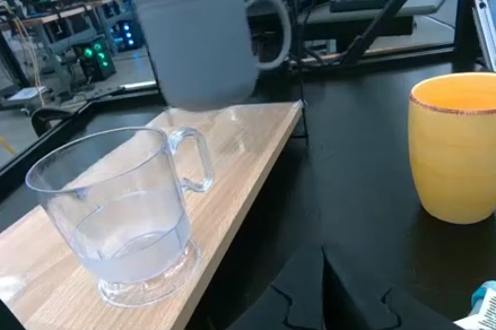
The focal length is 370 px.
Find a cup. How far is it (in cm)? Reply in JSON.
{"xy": [471, 111], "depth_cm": 23.9}
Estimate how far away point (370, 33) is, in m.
0.701
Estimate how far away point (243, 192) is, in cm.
31.4
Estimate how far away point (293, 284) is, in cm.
7.6
